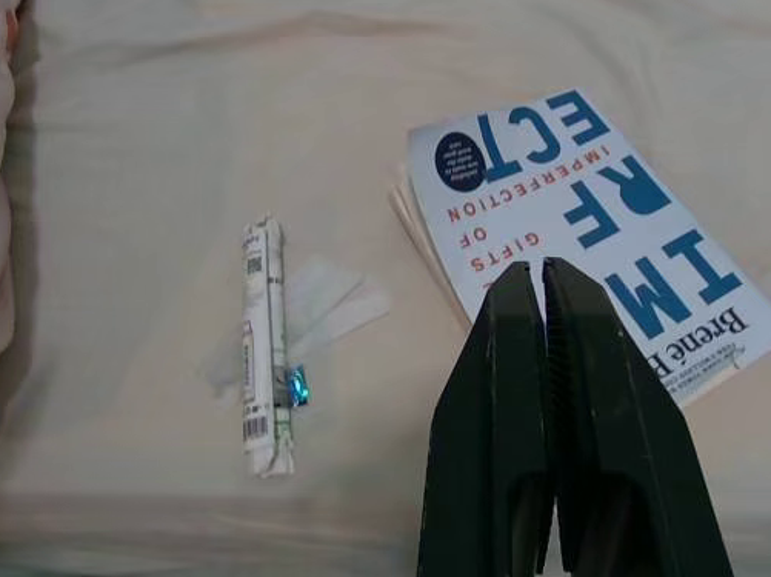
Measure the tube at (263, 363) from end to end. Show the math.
Real size ~ 14.9 cm
Edges: (257, 224), (269, 476)
Size in pixels = sqrt((269 - 257)**2 + (476 - 224)**2) = 252 px
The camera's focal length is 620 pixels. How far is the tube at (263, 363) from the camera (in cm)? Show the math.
Distance from the camera = focal length * real size / size in pixels = 620 * 14.9 / 252 = 36.7 cm
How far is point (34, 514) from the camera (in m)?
0.36
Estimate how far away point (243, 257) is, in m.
0.39
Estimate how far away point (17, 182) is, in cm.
45.0
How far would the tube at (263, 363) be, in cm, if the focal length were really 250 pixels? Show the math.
Distance from the camera = focal length * real size / size in pixels = 250 * 14.9 / 252 = 14.8 cm
